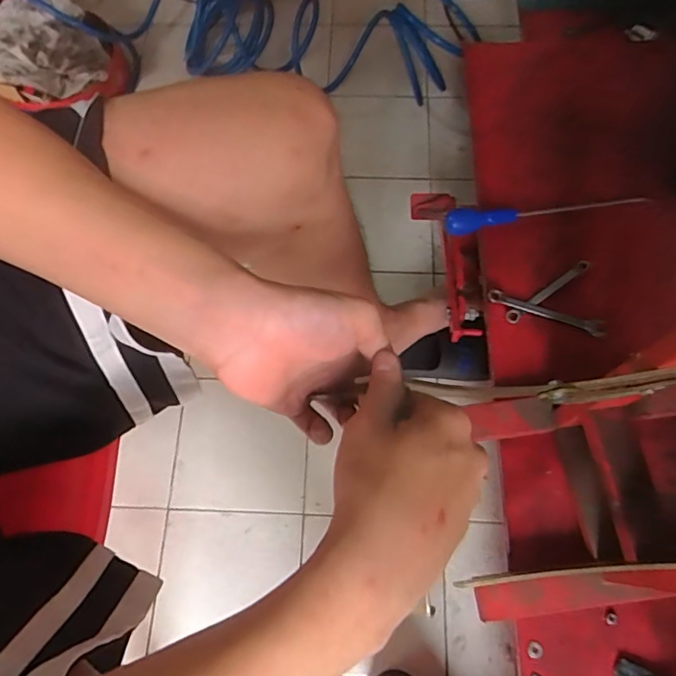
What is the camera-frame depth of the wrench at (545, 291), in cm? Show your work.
Opposite edges: (507, 320), (587, 261)
True size across the view: about 12.7 cm
Size in the image = sqrt((587 - 507)^2 + (320 - 261)^2) = 99 px
Focal length: about 520 px
Depth = focal length * true size / size in the image = 520 * 12.7 / 99 = 66.7 cm
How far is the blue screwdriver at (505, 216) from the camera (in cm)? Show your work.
Opposite edges: (444, 231), (646, 198)
True size across the view: about 27.1 cm
Size in the image = sqrt((646 - 444)^2 + (231 - 198)^2) = 205 px
Depth = focal length * true size / size in the image = 520 * 27.1 / 205 = 68.7 cm
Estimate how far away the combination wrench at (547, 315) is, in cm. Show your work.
Opposite edges: (487, 296), (604, 332)
True size across the view: about 15.5 cm
Size in the image = sqrt((604 - 487)^2 + (332 - 296)^2) = 122 px
Depth = focal length * true size / size in the image = 520 * 15.5 / 122 = 66.1 cm
